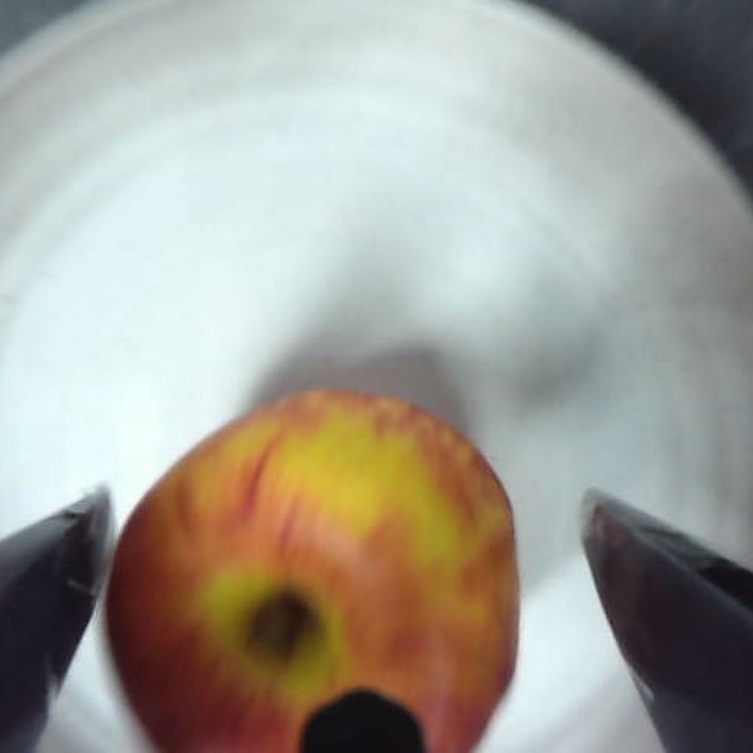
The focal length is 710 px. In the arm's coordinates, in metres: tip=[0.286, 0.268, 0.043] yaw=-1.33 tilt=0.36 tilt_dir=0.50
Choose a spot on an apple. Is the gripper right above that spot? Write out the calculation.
Apple: at (325, 582)
Where the gripper would land: (350, 510)
Offset right in the picture ≈ -0.001 m
Offset up in the picture ≈ -0.003 m
Picture right, in the arm's axes = (cos(yaw), sin(yaw)) = (cos(-1.33), sin(-1.33)) = (0.238, -0.971)
Picture up, in the arm's axes = (-sin(yaw), cos(yaw)) = (0.971, 0.238)
Move = offset right × picture right + offset up × picture up = -0.001 × (0.238, -0.971) + (-0.003) × (0.971, 0.238) = (-0.003, 0.000) m
Goal = tip + move = (0.286, 0.268) + (-0.003, 0.000) = (0.283, 0.268) m
Length of the move = √((-0.003)² + 0.000²) = 0.003 m
Lined up (within 0.02 m)? 0.003 < 0.02, so yes
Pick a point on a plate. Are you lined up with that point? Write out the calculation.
Plate: at (309, 186)
Where the gripper would land: (350, 510)
Offset right in the picture ≈ -0.012 m
Offset up in the picture ≈ 0.067 m
Picture right, in the arm's axes = (cos(yaw), sin(yaw)) = (cos(-1.33), sin(-1.33)) = (0.238, -0.971)
Picture up, in the arm's axes = (-sin(yaw), cos(yaw)) = (0.971, 0.238)
Move = offset right × picture right + offset up × picture up = -0.012 × (0.238, -0.971) + 0.067 × (0.971, 0.238) = (0.062, 0.028) m
Goal = tip + move = (0.286, 0.268) + (0.062, 0.028) = (0.348, 0.296) m
Length of the move = √(0.062² + 0.028²) = 0.068 m
Lined up (within 0.02 m)? 0.068 ≥ 0.02, so no
